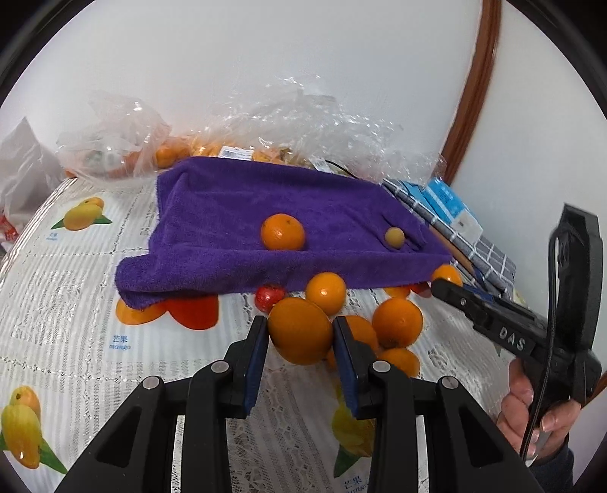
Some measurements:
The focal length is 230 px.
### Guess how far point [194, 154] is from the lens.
approximately 344 millimeters

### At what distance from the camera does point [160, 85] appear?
approximately 289 millimeters

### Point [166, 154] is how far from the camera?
approximately 309 millimeters

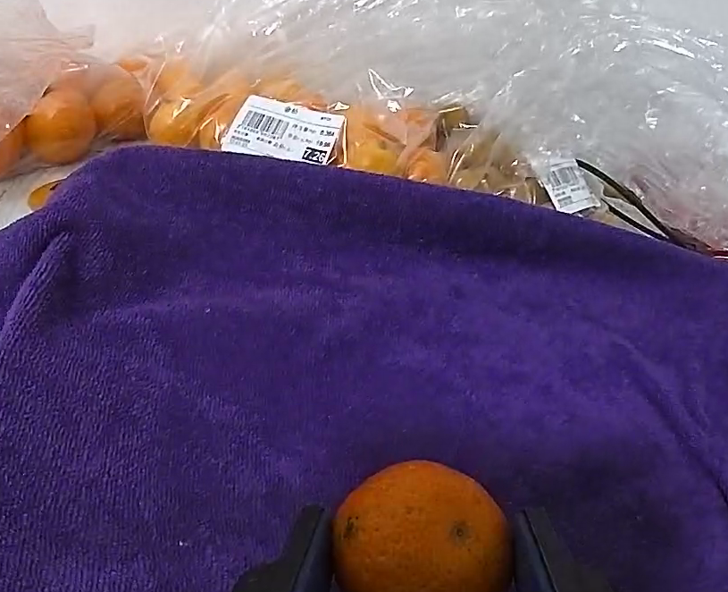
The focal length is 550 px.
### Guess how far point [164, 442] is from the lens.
approximately 138 millimeters

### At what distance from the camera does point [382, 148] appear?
approximately 274 millimeters

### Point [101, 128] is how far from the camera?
approximately 278 millimeters

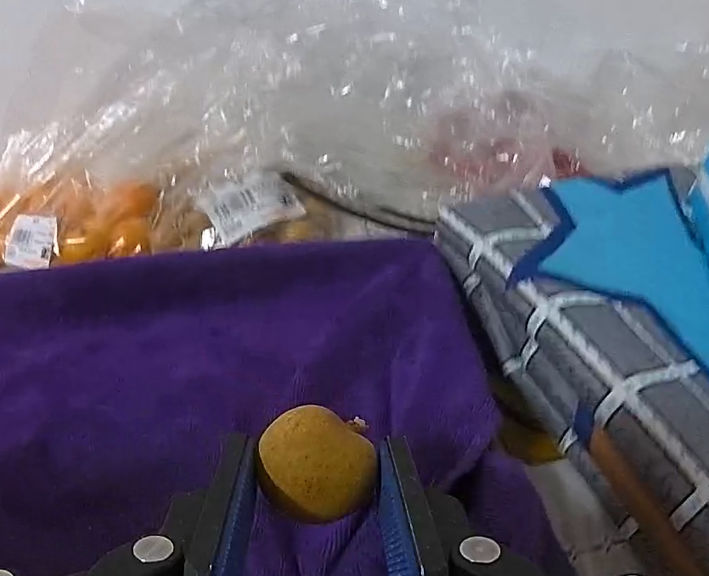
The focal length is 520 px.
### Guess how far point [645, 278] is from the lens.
approximately 211 millimeters

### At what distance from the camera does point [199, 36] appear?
approximately 331 millimeters

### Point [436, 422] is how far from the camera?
approximately 172 millimeters

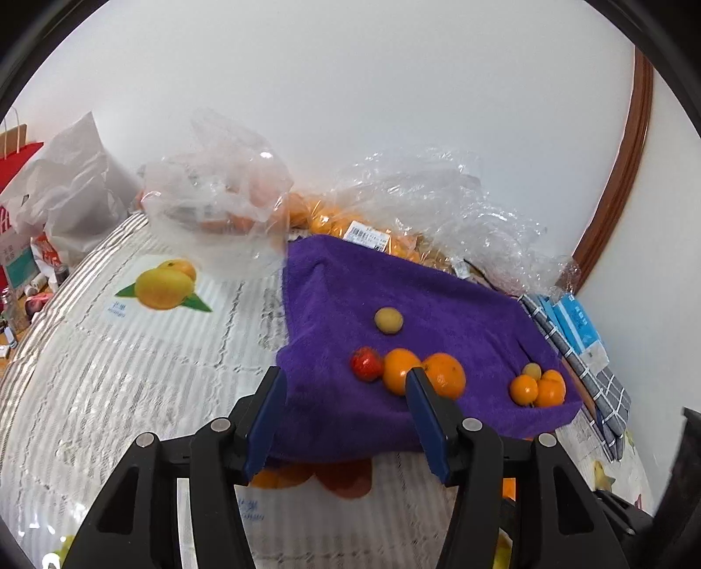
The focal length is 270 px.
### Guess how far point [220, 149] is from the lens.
approximately 180 millimeters

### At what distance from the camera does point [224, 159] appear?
approximately 185 millimeters

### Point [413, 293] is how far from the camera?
approximately 323 millimeters

